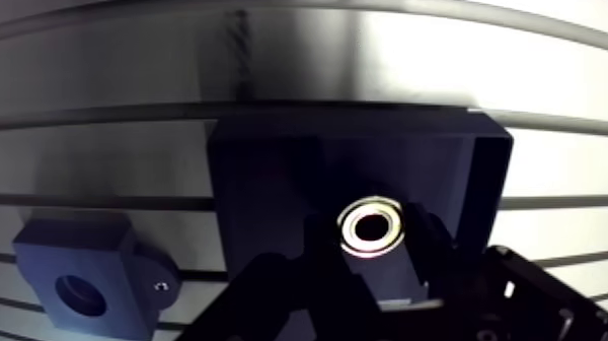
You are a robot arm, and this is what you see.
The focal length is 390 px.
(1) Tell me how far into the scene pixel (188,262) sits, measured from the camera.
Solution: 21.1 cm
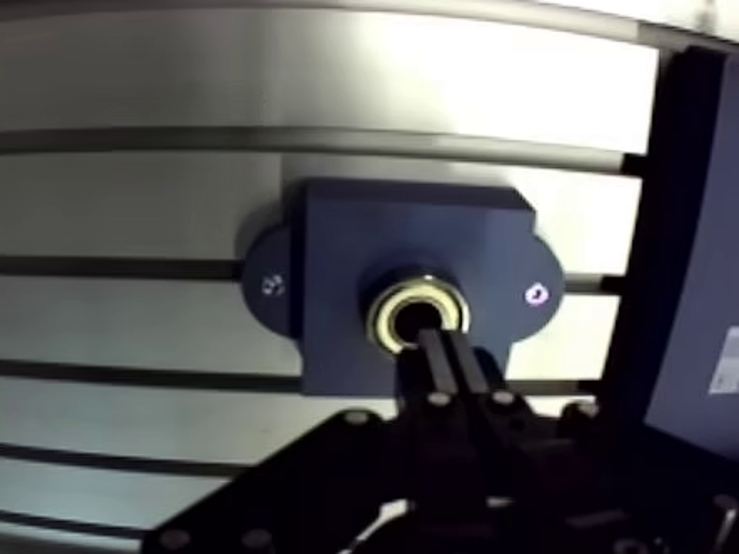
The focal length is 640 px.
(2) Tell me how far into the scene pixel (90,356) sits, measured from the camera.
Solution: 24.4 cm
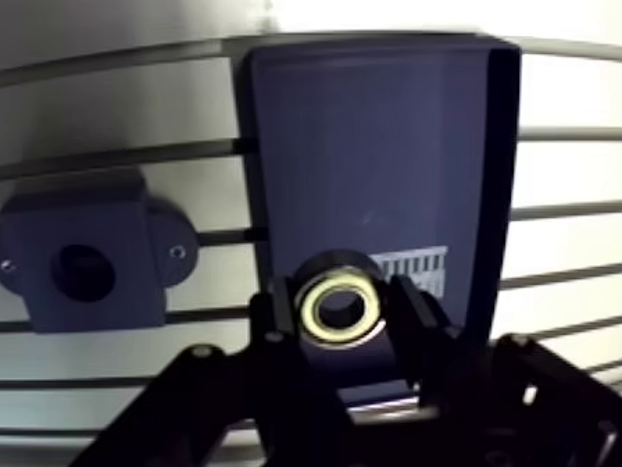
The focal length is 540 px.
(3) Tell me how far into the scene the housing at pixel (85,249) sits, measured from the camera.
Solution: 25.1 cm
